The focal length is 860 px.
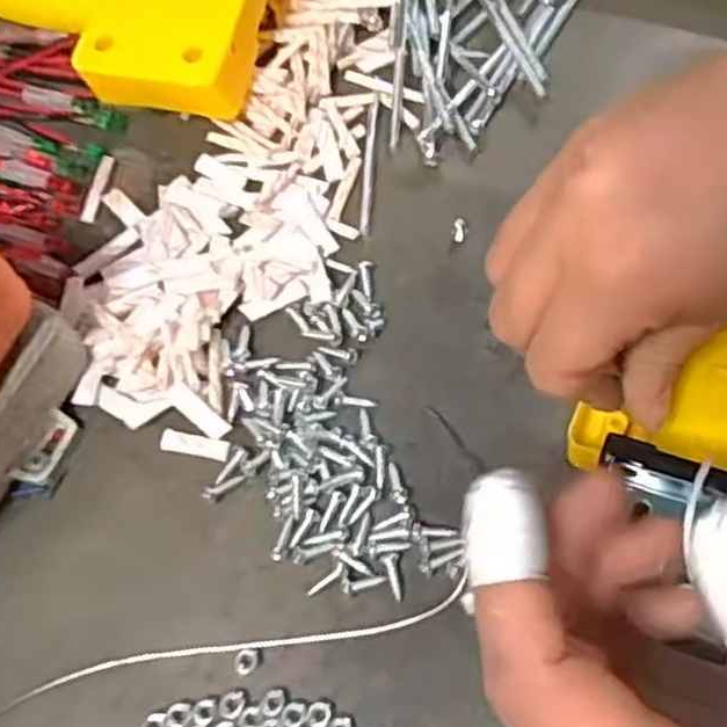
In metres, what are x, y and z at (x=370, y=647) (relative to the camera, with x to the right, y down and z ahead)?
(0.003, 0.083, 0.249)

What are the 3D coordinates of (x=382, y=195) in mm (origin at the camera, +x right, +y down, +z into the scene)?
(8, -62, 323)

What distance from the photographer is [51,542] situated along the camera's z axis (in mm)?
279

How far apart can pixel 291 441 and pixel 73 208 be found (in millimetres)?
130

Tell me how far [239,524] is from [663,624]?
134 millimetres

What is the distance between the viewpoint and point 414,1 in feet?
1.168

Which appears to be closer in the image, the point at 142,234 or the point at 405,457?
the point at 405,457

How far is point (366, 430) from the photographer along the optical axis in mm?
280

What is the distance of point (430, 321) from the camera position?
11.68 inches

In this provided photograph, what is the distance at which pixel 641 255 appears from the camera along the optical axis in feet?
0.622

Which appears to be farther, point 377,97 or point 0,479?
point 377,97

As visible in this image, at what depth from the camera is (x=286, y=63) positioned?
1.159ft

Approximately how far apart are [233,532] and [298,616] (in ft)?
0.111

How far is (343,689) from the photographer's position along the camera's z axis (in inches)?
9.65

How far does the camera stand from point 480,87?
1.095 ft

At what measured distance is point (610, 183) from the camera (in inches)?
7.57

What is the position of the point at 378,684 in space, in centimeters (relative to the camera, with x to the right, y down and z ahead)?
(0.5, 9.2, 24.4)

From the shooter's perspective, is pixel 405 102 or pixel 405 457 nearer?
pixel 405 457

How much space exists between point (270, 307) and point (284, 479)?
0.063m

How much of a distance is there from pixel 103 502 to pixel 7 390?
0.044m

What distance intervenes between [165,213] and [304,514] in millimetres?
126
